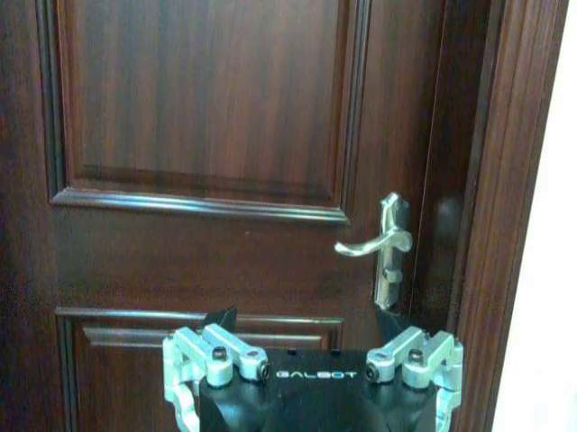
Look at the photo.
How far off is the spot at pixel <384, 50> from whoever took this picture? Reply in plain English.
In this image, the depth of the spot at pixel <384, 50> is roughly 47.3cm.
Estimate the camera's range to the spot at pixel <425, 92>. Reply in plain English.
From where the picture was taken, the spot at pixel <425, 92> is about 48.4cm away.
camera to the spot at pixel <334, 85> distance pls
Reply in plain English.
The spot at pixel <334, 85> has a depth from the camera of 47.9cm.
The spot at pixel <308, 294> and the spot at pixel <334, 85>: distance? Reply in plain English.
Between the spot at pixel <308, 294> and the spot at pixel <334, 85>, the distance is 27.4cm.
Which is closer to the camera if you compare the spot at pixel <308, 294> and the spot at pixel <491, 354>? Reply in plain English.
From the camera's viewpoint, the closer of the spot at pixel <308, 294> and the spot at pixel <491, 354> is the spot at pixel <491, 354>.
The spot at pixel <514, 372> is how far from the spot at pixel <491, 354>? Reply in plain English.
The Euclidean distance from the spot at pixel <491, 354> to the spot at pixel <514, 372> measures 14.1cm.
